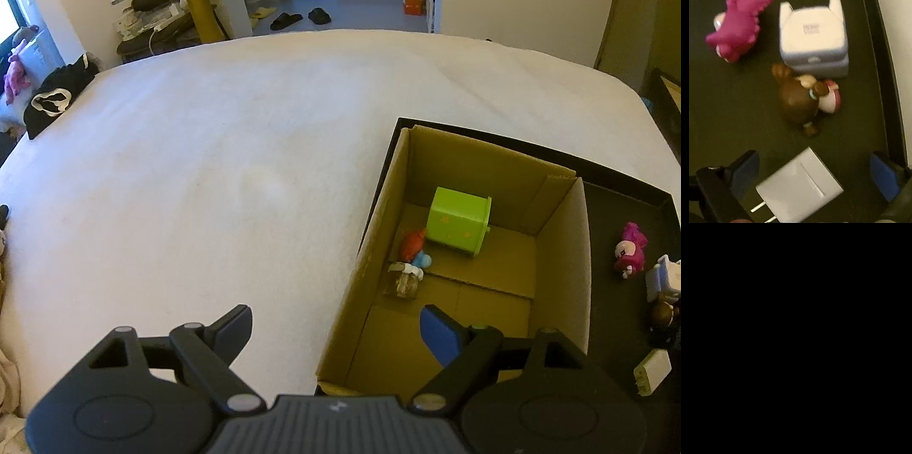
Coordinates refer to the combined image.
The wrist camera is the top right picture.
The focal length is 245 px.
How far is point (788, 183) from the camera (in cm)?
14.5
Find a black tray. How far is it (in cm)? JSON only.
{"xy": [876, 10], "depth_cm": 16.4}
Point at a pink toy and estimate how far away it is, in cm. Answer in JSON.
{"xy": [740, 23], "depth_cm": 17.4}
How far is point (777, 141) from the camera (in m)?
0.17
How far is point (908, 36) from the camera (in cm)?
18.4
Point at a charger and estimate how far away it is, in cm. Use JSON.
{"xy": [800, 191], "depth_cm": 14.3}
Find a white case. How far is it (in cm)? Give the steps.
Pixel: (814, 36)
Edges: (779, 44), (846, 35)
Apparent size = sqrt((846 - 779)^2 + (44 - 35)^2) = 68 px
True size ≈ 4.2 cm
Distance = focal length * true size / apparent size = 245 * 4.2 / 68 = 15.1 cm
